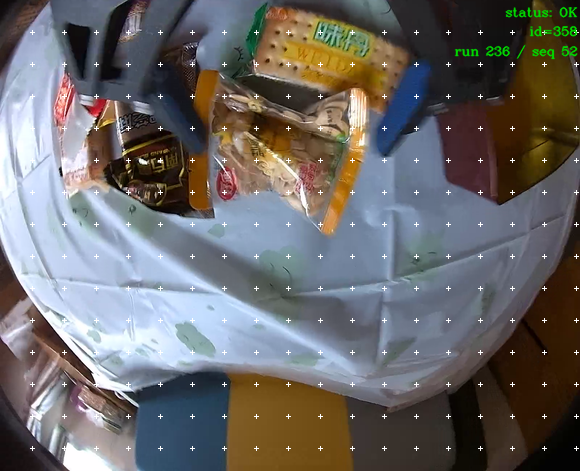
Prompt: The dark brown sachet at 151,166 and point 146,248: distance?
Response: 3.5 inches

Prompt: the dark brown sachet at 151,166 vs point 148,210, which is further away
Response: Farther: point 148,210

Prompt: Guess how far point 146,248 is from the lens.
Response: The depth is 6.2 inches.

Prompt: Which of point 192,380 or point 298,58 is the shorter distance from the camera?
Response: Point 298,58, by the look of it.

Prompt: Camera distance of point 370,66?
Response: 3.6 inches or so.

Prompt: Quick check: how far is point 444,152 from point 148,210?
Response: Looks like 8.8 inches.

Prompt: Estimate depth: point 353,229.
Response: It's roughly 6.0 inches from the lens.

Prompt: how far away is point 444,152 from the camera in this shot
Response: Depth: 5.1 inches.

